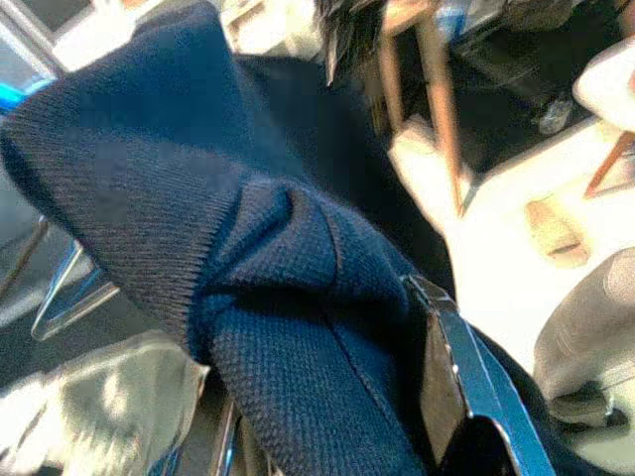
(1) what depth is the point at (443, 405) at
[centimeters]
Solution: 6.9 centimeters.
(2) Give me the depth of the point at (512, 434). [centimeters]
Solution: 6.1 centimeters.
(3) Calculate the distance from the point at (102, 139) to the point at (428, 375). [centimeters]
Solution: 7.4 centimeters.
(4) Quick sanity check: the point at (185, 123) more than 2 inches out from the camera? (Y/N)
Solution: Y.
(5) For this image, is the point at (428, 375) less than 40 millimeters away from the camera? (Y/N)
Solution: N.
